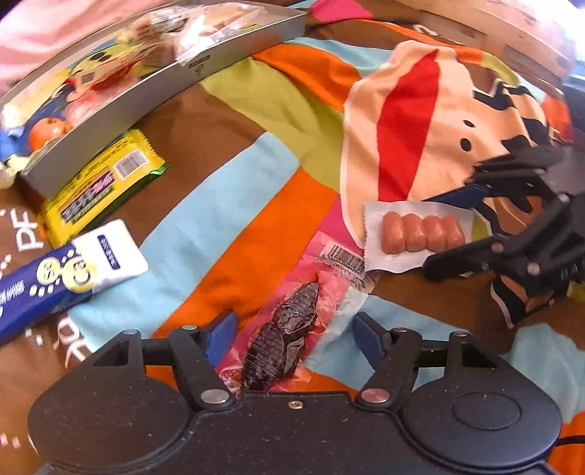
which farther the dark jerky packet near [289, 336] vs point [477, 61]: point [477, 61]
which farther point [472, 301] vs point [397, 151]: point [397, 151]
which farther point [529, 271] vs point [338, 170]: point [338, 170]
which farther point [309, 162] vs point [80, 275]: point [309, 162]
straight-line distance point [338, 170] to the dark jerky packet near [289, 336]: 5.7 in
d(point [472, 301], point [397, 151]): 5.9 in
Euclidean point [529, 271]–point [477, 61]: 14.1 in
